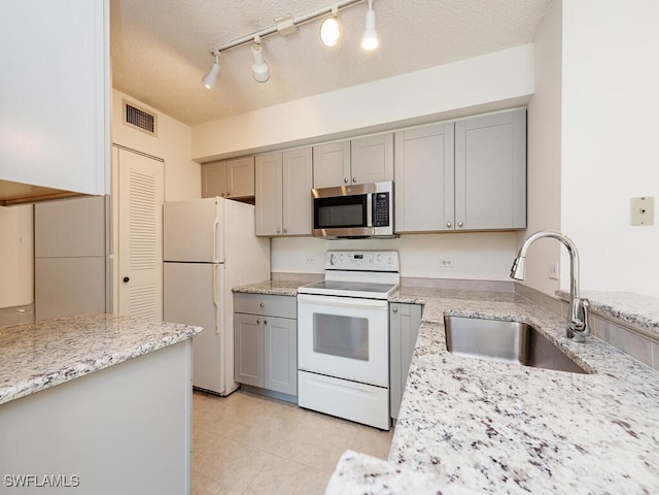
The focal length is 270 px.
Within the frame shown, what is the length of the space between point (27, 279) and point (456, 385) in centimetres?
201

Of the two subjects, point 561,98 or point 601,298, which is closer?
point 601,298

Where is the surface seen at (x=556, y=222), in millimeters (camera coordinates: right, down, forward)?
(1130, -126, 1333)

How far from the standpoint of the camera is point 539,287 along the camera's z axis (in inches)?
61.5

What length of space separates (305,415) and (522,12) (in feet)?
9.57

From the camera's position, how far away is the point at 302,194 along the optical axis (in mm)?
2434

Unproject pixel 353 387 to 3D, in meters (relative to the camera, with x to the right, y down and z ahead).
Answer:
(0.18, 1.02, 1.95)

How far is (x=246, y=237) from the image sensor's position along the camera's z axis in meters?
2.54

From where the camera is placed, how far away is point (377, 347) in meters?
1.88

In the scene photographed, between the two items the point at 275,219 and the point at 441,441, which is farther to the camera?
the point at 275,219

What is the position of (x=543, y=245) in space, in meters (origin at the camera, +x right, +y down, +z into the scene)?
(1.19, -0.01, 1.50)

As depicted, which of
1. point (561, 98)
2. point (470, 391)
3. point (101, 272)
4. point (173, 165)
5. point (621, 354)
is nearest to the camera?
point (470, 391)

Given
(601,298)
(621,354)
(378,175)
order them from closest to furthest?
(621,354) → (601,298) → (378,175)

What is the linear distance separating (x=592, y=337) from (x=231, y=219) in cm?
238

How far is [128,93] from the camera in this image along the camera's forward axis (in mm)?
2240

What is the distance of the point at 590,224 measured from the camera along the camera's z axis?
1229 millimetres

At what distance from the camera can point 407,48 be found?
1.75 meters

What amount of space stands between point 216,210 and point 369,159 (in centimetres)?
134

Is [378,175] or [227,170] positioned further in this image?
[227,170]

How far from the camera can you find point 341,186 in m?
2.26

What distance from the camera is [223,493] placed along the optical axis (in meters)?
1.40

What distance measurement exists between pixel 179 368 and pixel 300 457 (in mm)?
1080

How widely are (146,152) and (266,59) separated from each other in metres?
1.40
